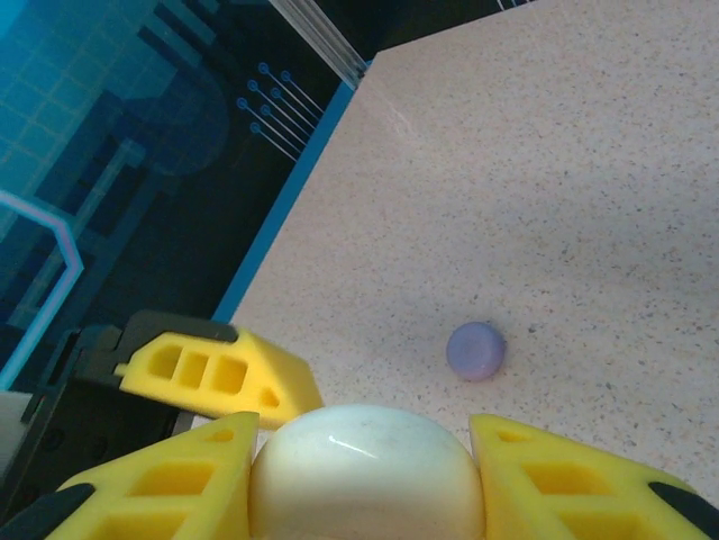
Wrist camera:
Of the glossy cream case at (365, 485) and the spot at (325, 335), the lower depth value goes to the glossy cream case at (365, 485).
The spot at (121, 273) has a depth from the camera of 0.65 m.
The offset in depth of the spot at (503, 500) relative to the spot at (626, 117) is -0.32 m.
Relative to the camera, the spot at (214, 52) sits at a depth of 0.69 m.
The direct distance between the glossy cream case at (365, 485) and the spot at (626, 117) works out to 0.43 m.
